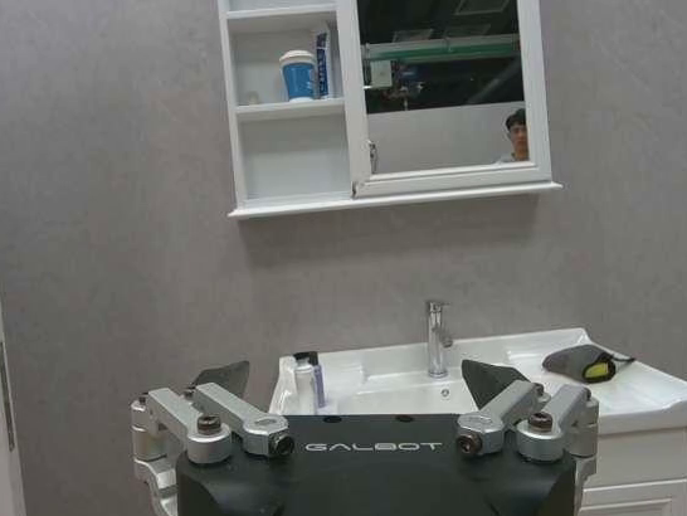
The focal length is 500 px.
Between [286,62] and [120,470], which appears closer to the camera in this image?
[286,62]

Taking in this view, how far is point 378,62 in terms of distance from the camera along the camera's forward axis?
45.94 inches

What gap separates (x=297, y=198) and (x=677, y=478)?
3.027ft

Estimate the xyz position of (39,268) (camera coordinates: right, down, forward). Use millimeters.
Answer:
(-784, 28, 1247)

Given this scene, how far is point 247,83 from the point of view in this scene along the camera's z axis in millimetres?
1238

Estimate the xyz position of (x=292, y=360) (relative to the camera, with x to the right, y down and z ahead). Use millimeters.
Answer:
(-133, 265, 1274)

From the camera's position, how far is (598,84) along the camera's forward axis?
4.251 ft

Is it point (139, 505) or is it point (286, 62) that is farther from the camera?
point (139, 505)

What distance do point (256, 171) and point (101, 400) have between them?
2.373 feet

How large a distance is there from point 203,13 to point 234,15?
0.148 meters

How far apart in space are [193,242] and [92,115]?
41.0 cm

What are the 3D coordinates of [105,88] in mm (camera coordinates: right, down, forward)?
(-605, -430, 1232)

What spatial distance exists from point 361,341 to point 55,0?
1.161 metres

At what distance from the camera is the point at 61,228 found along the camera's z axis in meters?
1.245

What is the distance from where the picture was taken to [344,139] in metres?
1.266

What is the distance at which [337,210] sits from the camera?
127.5 cm

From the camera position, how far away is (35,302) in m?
1.251

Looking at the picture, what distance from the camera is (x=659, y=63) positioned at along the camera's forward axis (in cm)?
130.0

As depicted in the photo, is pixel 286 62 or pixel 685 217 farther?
pixel 685 217

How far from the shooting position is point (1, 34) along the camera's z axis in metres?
1.211

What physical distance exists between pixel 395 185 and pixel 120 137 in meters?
0.709
